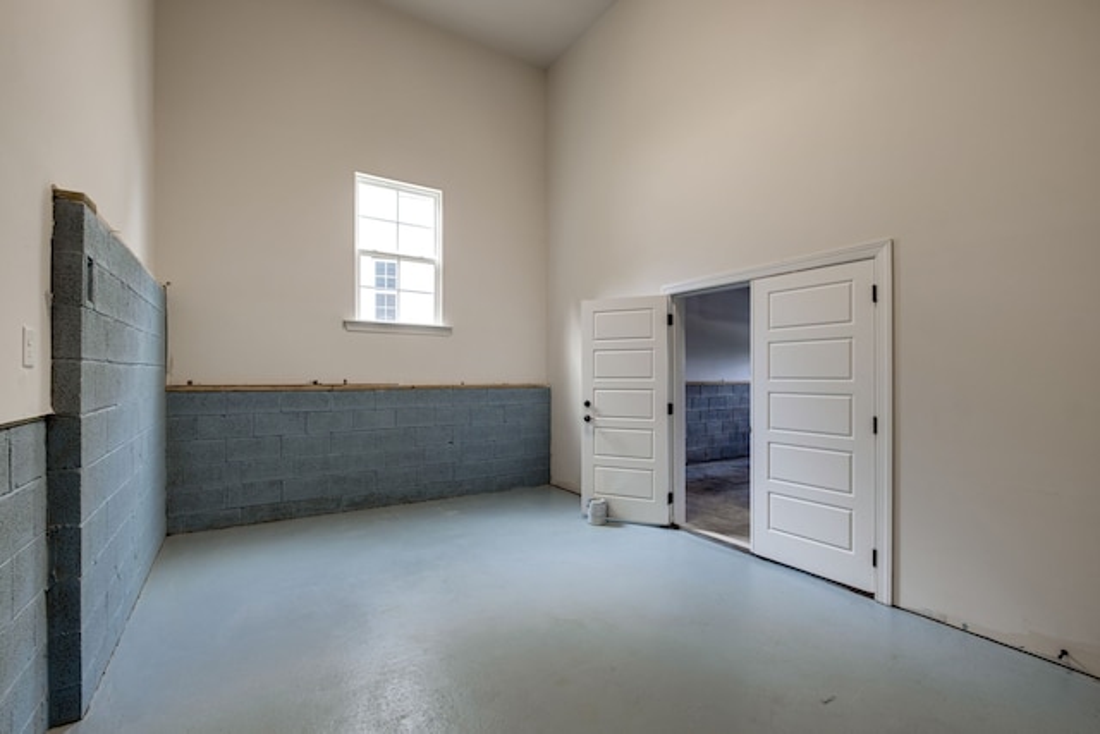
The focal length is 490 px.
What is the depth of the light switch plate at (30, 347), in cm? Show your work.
Opposite edges: (29, 327), (29, 369)
Physical size ≈ 13.5 cm
Size in pixels = 369 - 327 = 42 px
Distance from the camera = focal length · physical size / size in pixels = 490 · 13.5 / 42 = 157.5 cm
